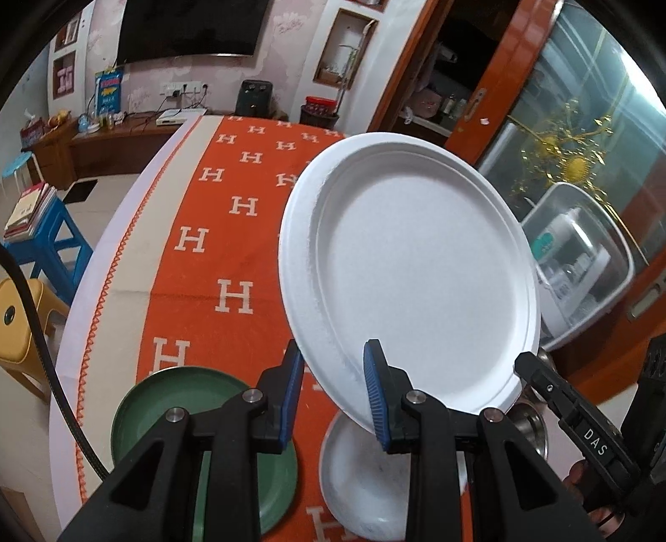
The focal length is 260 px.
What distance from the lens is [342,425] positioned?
21.5cm

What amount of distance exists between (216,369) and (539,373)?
0.268 metres

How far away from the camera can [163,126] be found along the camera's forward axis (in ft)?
4.042

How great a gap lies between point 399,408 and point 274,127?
734 millimetres

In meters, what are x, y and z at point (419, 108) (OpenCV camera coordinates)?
(0.546, -1.035, 1.344)

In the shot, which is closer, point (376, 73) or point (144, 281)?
point (144, 281)

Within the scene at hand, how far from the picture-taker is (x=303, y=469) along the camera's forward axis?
0.191m

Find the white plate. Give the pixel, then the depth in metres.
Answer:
[416, 275], 0.165 metres

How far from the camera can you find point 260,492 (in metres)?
0.161

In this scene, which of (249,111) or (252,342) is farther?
(249,111)

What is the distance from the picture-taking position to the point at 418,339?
15.0cm

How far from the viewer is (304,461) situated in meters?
0.197

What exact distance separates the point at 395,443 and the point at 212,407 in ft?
0.669

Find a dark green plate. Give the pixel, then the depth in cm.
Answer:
[163, 401], 18.2 cm

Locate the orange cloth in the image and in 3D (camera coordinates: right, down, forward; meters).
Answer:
[249, 257], at (-0.111, -0.018, 0.331)

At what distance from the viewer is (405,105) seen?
128.3cm

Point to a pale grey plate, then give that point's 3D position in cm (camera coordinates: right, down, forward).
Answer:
(366,473), at (3.4, 20.0, 19.9)

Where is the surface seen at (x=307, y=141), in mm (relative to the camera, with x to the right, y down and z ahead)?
(-66, -342, 622)

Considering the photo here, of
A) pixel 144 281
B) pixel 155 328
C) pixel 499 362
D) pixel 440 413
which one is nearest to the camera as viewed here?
pixel 440 413

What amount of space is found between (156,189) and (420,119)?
5.073ft

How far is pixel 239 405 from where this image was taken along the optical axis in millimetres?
70
